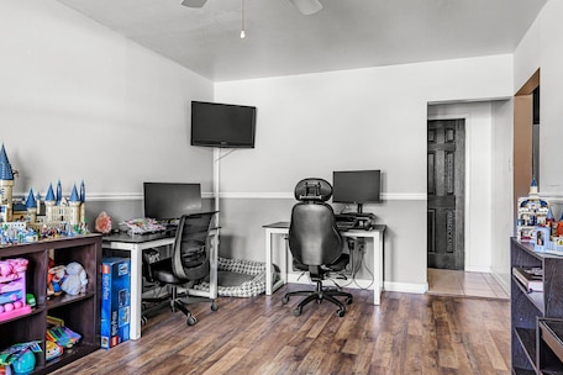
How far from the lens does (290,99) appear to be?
4.54m

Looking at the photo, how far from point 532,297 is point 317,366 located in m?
1.25

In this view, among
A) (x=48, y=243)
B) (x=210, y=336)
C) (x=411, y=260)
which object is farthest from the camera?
(x=411, y=260)

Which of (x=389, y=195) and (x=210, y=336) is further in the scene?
(x=389, y=195)

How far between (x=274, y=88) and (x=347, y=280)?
2480 mm

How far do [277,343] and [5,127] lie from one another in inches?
91.8

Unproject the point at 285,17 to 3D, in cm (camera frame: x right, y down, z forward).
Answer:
(4, -137, 305)

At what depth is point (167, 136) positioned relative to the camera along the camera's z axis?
404 cm

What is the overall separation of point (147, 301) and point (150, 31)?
2416mm

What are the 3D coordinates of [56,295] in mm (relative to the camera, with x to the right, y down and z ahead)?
(-1460, 706, 2410)

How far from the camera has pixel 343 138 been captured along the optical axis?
4.29 meters

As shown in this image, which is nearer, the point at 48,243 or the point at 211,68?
the point at 48,243

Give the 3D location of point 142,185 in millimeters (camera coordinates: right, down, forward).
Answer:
(-1360, -12, 3669)

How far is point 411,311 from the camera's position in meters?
3.32

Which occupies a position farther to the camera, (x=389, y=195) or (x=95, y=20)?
(x=389, y=195)

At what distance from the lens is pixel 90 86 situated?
312 cm

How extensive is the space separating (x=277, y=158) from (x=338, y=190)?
0.95m

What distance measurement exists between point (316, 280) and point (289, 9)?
2348 mm

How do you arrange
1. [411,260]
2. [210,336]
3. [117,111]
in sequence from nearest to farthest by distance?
[210,336] < [117,111] < [411,260]

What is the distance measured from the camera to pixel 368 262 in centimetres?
416

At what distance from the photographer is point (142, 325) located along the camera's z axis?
9.76 feet

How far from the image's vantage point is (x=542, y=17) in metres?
2.77

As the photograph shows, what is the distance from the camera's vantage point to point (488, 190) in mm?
4847
